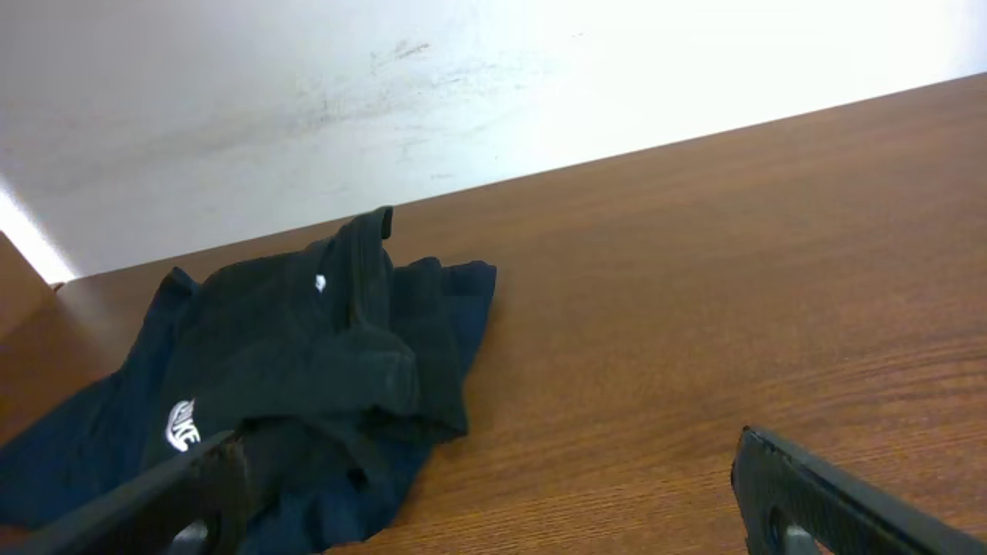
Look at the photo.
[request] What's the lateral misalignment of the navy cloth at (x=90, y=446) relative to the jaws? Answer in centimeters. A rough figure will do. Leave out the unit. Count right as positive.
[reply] -26
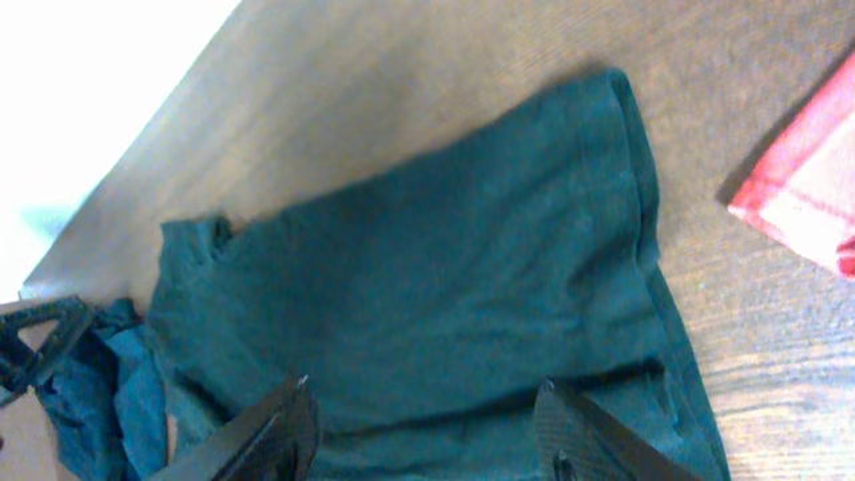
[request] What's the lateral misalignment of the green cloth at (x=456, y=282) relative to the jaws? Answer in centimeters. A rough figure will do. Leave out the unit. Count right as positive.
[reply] 2
